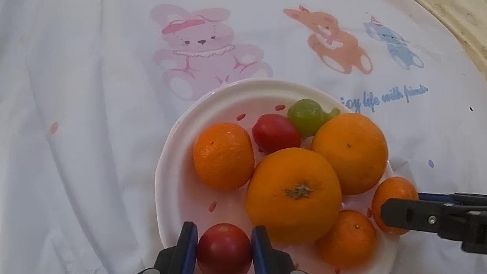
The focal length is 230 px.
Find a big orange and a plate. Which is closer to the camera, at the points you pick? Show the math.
Big orange: at (294, 195), depth ≈ 12.2 cm
Plate: at (182, 198), depth ≈ 14.6 cm
Depths: 12.2 < 14.6
Closer: big orange
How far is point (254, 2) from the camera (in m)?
0.25
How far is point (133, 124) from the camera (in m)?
0.16
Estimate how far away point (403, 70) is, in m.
0.25
